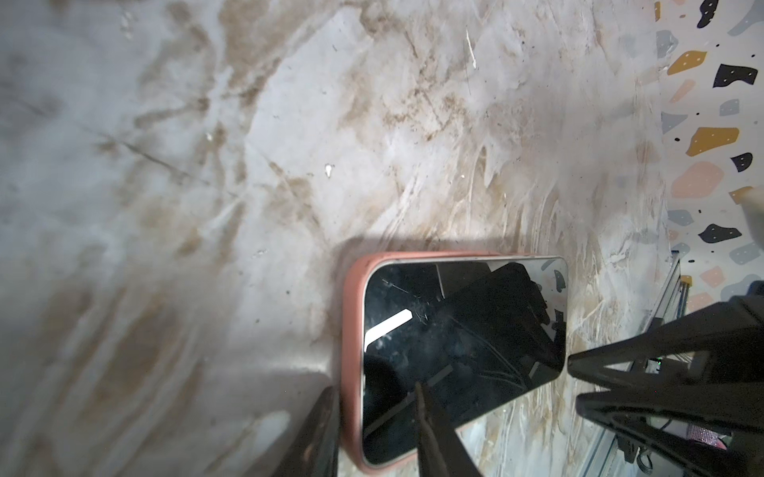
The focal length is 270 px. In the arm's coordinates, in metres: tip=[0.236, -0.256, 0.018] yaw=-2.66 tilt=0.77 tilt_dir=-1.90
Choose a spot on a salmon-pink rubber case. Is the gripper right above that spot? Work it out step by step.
Salmon-pink rubber case: pixel (351, 330)
Going straight down, the gripper lands at: (374, 406)
Error right in the picture ≈ -0.009 m
Error up in the picture ≈ 0.025 m
Picture right, in the arm's axes = (cos(yaw), sin(yaw)) = (cos(-2.66), sin(-2.66)) = (-0.886, -0.463)
Picture up, in the arm's axes = (-sin(yaw), cos(yaw)) = (0.463, -0.886)
Move = error right * picture right + error up * picture up = -0.009 * (-0.886, -0.463) + 0.025 * (0.463, -0.886) = (0.020, -0.018) m
New position = tip + move = (0.236, -0.256) + (0.020, -0.018) = (0.256, -0.274) m
Length of the move = sqrt(0.020^2 + (-0.018)^2) = 0.027 m
Lined up (within 0.02 m)? 0.027 >= 0.02, so no
